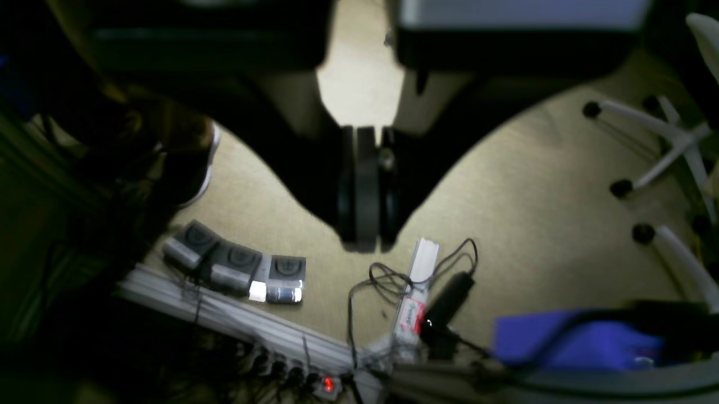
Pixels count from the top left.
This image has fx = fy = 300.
- distance from camera to the point at (336, 56)?
A: 1.27 meters
B: 4.83 meters
C: 2.48 meters
- A
- how about the point at (633, 157), is it farther than 0.6 meters from the camera
A: Yes
B: No
- A
- Does the point at (372, 377) sit beyond the 0.42 meters mark from the camera?
A: Yes
B: No
- A
- checking depth order, the point at (17, 164) or the point at (609, 244) nearer the camera?
A: the point at (17, 164)
B: the point at (609, 244)
- A
- How far does the point at (639, 105) lie from the point of view of this shot?
A: 0.83 meters
B: 1.58 meters
- B
- What's the straight distance from the point at (17, 164) over to the point at (639, 105)?
A: 2.35 meters
B: 10.56 meters
C: 4.98 meters
D: 22.41 meters
- A
- Where along the depth axis is the point at (634, 76), counting from the camera?
A: 1.21 meters
B: 1.70 meters
C: 2.39 meters
D: 0.86 meters
- B
